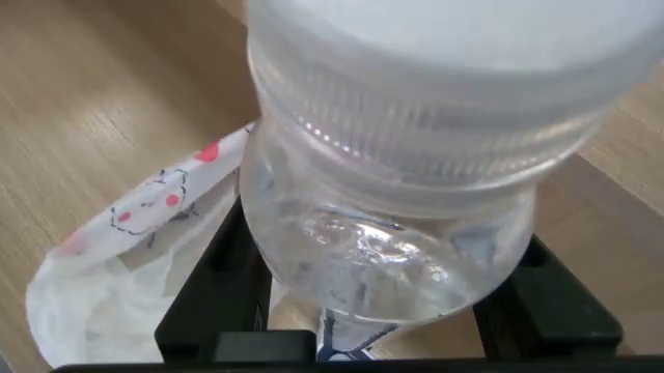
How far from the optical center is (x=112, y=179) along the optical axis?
1.300 ft

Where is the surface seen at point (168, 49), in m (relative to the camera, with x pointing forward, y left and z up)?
(0.548, 0.266, 0.222)

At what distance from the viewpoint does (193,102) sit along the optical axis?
498 mm

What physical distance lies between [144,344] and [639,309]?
497mm

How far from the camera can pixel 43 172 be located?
1.249ft

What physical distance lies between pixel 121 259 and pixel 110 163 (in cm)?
15.7

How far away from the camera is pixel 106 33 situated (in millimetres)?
531

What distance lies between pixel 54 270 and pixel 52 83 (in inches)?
12.08

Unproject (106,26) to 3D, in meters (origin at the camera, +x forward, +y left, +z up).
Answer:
(0.540, 0.364, 0.256)

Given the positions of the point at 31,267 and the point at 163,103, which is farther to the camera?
the point at 163,103

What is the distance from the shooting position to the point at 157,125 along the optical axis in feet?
1.50

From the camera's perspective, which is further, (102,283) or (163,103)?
(163,103)

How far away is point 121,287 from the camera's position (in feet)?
0.99

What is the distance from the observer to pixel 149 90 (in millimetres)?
488

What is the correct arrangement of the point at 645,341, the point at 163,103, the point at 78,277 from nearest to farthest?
the point at 78,277 → the point at 645,341 → the point at 163,103

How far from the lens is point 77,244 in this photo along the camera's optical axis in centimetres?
28.2

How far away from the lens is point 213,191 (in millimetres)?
352

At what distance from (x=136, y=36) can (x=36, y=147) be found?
0.25 m

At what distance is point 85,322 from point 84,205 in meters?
0.16

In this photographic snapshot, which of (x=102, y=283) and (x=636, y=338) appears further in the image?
(x=636, y=338)

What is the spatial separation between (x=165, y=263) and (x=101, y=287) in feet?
0.20

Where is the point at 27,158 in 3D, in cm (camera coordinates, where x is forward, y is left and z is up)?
(38.5, 35.0, 3.2)

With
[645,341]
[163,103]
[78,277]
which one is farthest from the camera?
[163,103]
